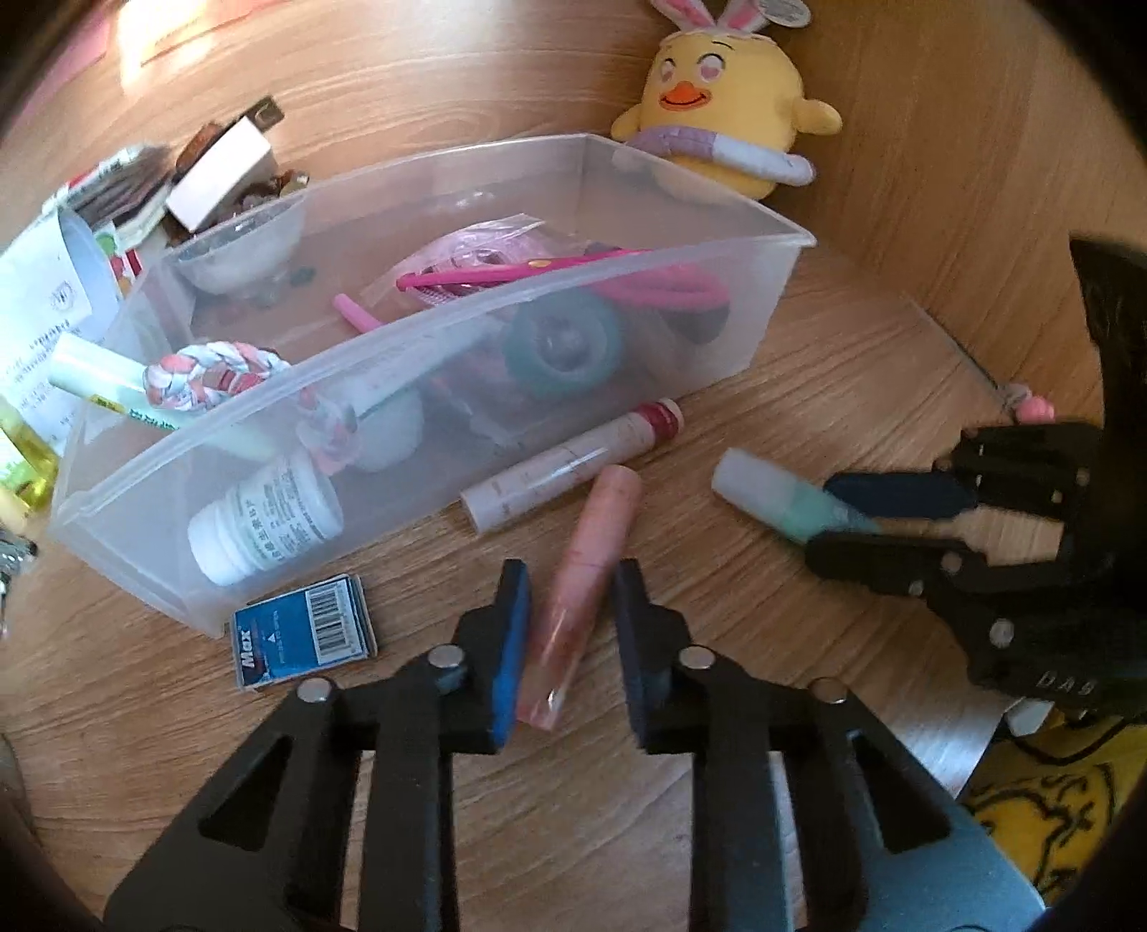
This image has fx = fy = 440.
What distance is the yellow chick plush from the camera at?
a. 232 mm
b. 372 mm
a. 232 mm
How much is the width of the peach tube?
15 mm
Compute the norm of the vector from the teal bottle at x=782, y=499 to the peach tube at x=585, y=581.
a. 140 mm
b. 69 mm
b. 69 mm
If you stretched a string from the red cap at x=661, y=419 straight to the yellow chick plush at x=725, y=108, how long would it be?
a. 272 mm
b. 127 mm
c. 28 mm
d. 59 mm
a. 272 mm
